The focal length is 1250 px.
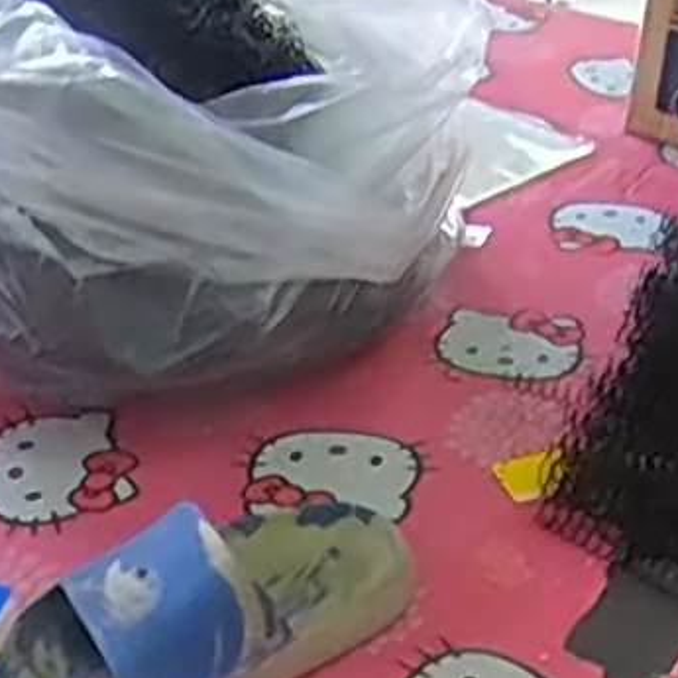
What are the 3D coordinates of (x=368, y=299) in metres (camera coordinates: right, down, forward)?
(0.015, -0.020, 0.646)

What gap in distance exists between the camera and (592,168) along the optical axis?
929mm

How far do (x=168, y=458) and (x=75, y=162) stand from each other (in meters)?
0.147

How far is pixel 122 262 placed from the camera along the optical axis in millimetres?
564

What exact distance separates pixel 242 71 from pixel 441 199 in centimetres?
12.0

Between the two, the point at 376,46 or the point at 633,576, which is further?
the point at 376,46

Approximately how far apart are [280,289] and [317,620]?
15.6 centimetres

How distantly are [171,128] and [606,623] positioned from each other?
0.280m

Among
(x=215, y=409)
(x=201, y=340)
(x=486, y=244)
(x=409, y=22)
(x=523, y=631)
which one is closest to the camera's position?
(x=523, y=631)

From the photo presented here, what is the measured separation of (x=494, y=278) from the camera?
764 mm

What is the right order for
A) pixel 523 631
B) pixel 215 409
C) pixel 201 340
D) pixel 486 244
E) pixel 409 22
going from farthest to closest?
1. pixel 486 244
2. pixel 409 22
3. pixel 215 409
4. pixel 201 340
5. pixel 523 631

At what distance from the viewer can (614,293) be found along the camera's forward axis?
754mm

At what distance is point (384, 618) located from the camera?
514mm

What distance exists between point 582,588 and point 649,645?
42mm

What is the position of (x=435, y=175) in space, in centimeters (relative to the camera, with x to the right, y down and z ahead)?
(4.8, -8.0, 62.4)

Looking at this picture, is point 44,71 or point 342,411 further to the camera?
point 342,411

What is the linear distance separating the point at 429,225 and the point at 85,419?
7.67 inches

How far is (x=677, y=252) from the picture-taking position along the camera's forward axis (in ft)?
2.098

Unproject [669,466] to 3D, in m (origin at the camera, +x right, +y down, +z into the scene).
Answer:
(0.150, 0.058, 0.562)

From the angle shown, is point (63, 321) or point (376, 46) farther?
point (376, 46)

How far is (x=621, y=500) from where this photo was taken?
0.566 metres

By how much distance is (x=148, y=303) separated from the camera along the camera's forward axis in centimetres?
56.6

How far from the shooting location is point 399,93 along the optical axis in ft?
2.106
